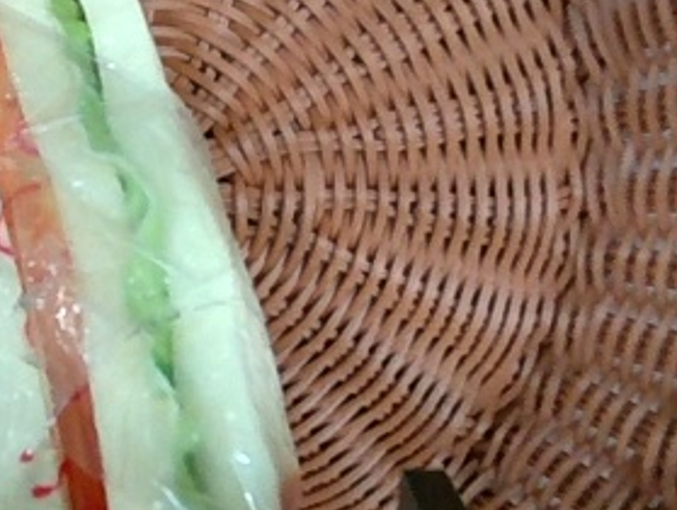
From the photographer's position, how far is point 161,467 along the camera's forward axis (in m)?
0.141

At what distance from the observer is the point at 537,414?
250mm

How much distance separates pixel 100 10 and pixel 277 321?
0.307 ft

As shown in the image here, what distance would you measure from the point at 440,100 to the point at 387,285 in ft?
0.155

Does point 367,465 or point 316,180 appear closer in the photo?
point 316,180

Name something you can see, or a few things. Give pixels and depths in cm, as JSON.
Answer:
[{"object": "basket", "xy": [556, 25], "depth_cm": 23.6}]

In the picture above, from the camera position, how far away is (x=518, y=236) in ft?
0.797

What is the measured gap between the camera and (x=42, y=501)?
0.452 feet

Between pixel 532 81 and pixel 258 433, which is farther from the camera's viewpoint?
pixel 532 81

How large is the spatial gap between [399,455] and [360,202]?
0.069 metres

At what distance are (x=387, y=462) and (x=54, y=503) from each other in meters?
0.131

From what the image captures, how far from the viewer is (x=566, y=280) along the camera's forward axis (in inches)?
9.84

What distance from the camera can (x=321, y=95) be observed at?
22.9cm

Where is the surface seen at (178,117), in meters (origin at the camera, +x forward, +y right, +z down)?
(0.178, -0.031, -0.026)

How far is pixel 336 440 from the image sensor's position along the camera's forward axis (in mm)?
253

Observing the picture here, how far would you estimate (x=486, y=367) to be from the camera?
251 mm

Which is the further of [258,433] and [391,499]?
[391,499]

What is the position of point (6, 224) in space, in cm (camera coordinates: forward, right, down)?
(15.7, -5.8, -0.5)
